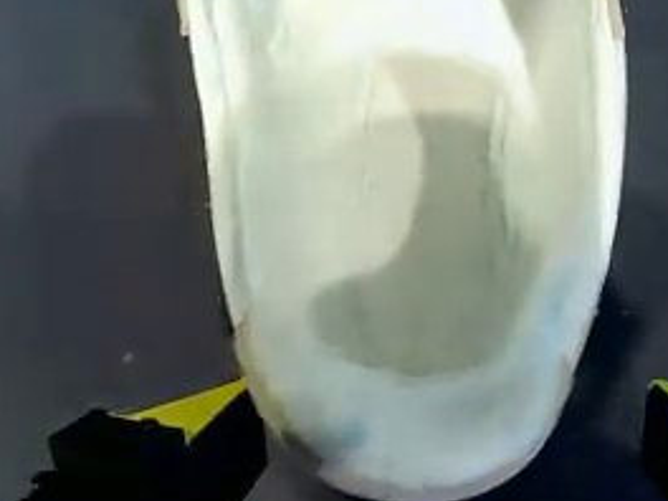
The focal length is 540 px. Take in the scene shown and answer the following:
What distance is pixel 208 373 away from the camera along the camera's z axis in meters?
0.197

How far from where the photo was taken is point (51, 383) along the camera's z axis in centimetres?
21.1

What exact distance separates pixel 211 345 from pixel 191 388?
0.021m

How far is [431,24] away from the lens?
0.166m

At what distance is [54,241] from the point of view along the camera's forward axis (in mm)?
207

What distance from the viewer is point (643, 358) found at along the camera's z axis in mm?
170

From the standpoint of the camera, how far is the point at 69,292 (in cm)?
20.7

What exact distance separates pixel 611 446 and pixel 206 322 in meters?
0.158

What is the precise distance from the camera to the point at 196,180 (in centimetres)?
19.4

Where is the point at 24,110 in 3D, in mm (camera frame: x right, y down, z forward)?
(-144, -56, 208)

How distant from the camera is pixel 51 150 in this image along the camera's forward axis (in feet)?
0.674

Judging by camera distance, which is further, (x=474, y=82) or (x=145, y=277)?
(x=145, y=277)

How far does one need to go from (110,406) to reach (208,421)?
141mm

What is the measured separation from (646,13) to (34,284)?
0.276m

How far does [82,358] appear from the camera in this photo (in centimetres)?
20.7

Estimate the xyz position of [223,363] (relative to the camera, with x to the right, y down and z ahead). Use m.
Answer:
(-0.042, 0.042, 0.196)

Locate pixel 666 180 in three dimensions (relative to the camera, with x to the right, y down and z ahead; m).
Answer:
(0.119, -0.023, 0.165)

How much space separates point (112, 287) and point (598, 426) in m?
0.193

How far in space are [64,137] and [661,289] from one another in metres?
0.244

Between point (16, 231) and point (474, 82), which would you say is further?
point (16, 231)
